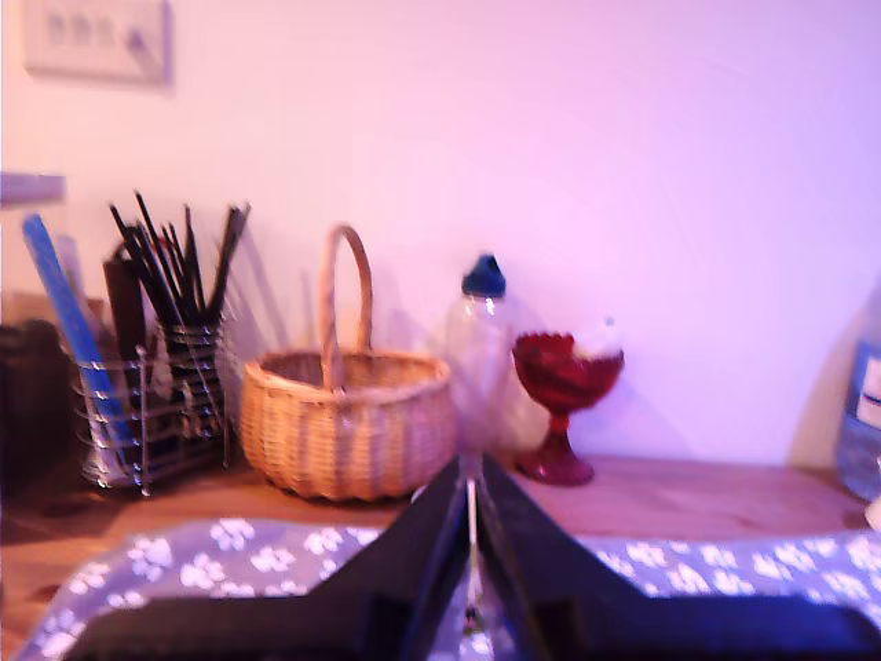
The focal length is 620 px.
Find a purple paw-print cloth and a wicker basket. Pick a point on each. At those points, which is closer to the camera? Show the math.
Purple paw-print cloth: at (242, 558), depth ~ 50.2 cm
Wicker basket: at (340, 426), depth ~ 56.6 cm
Depths: 50.2 < 56.6
Closer: purple paw-print cloth
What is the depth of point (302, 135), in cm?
68.1
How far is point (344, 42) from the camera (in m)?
0.661
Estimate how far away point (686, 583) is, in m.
0.519
